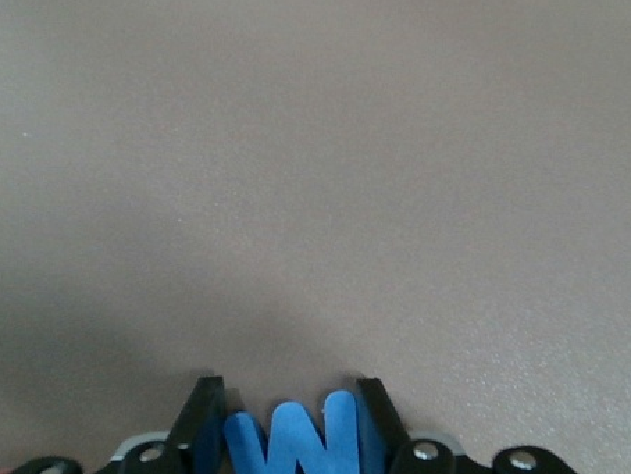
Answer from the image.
Give the depth of the point at (613, 180) relative to the camera.
A: 17.3 cm
B: 31.8 cm
A
Is it the case that the point at (378, 60) is closer to the camera than the point at (402, 384)?
A: No
B: Yes
A
Kindly provide the distance between the point at (613, 180) and the point at (430, 70).
A: 7.2 cm
B: 14.5 cm
C: 29.4 cm
D: 3.6 cm
A
Out of the point at (317, 63) and the point at (110, 430), which one is the farther away?
A: the point at (110, 430)
B: the point at (317, 63)
B
Is the gap between the camera and the point at (274, 323) smaller than 9 cm?
A: No
B: Yes
A
